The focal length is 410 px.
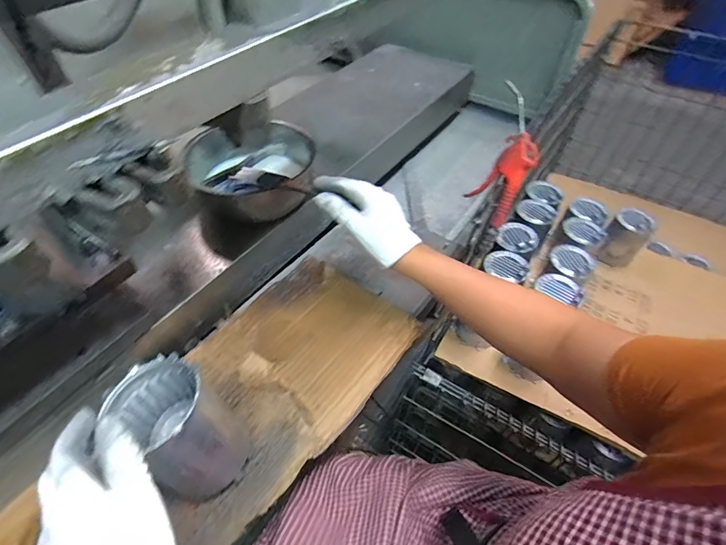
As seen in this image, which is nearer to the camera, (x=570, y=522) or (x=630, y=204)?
(x=570, y=522)

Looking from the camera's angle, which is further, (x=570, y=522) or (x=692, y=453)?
(x=570, y=522)

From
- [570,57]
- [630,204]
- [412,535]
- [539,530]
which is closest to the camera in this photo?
[539,530]

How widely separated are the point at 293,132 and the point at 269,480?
1.624ft

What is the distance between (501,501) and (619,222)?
673 millimetres

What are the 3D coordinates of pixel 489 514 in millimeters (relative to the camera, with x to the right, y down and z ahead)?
(145, 278, 470)

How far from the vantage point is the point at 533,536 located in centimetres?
28.8

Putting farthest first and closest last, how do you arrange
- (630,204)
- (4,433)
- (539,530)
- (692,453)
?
(630,204)
(4,433)
(539,530)
(692,453)

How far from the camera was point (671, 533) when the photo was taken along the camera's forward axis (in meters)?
0.219

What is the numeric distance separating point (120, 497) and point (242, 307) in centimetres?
29.5

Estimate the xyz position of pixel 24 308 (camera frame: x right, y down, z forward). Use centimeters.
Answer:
(-33.8, 3.6, 40.8)

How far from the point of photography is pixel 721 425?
0.744 feet

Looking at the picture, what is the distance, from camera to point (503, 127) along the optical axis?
3.370 ft

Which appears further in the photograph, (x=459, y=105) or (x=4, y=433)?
(x=459, y=105)

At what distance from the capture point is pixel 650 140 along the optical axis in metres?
1.137

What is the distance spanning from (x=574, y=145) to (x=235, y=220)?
1128 millimetres

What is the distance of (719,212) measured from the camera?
1168 millimetres

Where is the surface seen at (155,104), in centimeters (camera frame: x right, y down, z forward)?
(-14.8, -12.1, 29.3)

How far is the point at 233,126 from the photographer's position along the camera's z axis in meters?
0.368

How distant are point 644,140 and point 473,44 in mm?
546

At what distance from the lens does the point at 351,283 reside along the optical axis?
58.7cm

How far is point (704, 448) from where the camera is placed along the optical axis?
23.1 centimetres

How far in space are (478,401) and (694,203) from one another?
3.136ft
